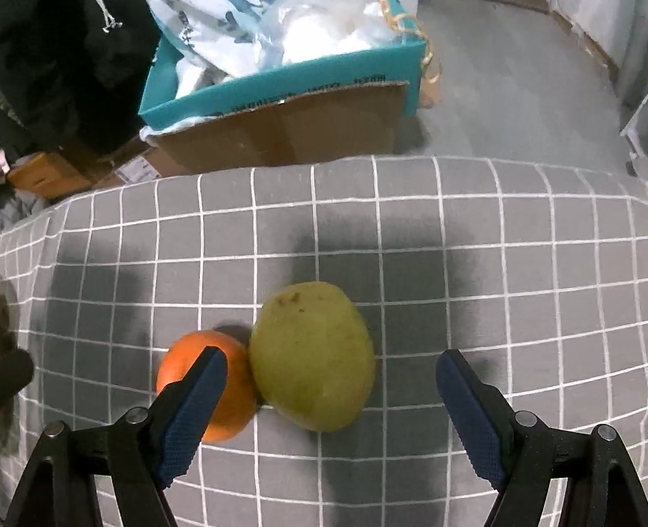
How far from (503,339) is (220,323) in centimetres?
18.3

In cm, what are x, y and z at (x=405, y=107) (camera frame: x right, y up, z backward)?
(11.0, 21.2, -38.2)

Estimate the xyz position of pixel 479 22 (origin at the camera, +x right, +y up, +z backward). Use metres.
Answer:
(0.587, 0.931, -0.840)

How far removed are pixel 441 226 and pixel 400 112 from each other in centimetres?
27.0

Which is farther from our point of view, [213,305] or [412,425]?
[213,305]

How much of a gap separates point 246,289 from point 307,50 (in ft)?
0.958

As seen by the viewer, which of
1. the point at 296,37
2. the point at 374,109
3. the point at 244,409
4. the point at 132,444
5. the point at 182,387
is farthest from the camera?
the point at 374,109

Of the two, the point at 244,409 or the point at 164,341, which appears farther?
the point at 164,341

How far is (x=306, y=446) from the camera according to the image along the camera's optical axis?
171 mm

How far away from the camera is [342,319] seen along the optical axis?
5.39 inches

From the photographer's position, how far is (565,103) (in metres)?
0.667

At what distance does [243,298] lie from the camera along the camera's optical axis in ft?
0.660

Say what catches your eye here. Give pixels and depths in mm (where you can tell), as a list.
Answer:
- orange (180, 364)
- cardboard box (288, 118): 363 mm
- tablecloth (523, 257): 176 mm
- mango (313, 353): 129 mm

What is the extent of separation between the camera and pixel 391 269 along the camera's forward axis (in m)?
0.191

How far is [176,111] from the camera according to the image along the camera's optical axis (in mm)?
314

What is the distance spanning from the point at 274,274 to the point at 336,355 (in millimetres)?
87

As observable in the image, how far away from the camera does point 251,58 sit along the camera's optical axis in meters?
0.334

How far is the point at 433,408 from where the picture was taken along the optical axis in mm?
168
